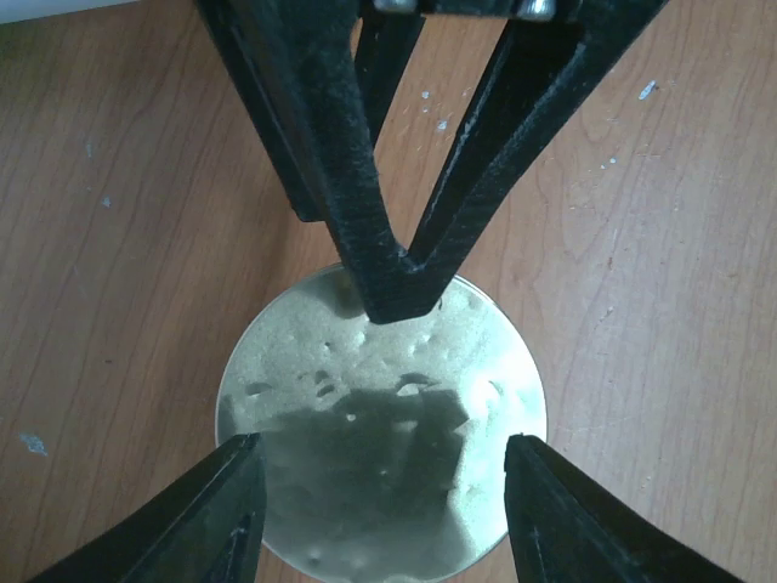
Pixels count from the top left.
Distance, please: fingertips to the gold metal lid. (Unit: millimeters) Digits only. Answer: 19
